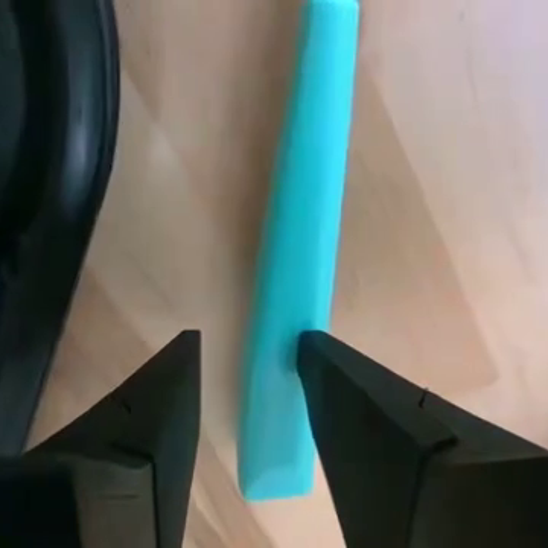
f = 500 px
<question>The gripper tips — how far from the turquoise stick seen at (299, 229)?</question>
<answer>roughly 30 millimeters</answer>
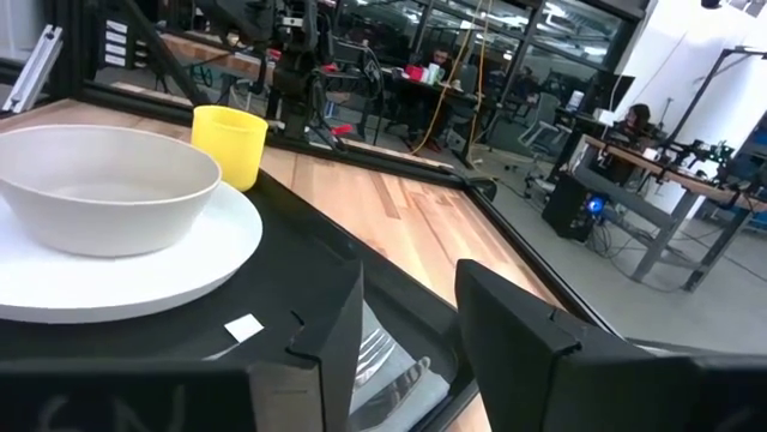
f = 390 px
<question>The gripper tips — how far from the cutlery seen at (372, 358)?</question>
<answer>roughly 224 millimeters</answer>
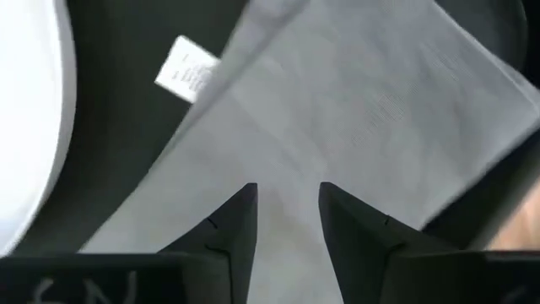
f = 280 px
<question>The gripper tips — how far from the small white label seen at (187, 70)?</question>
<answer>roughly 86 millimeters</answer>
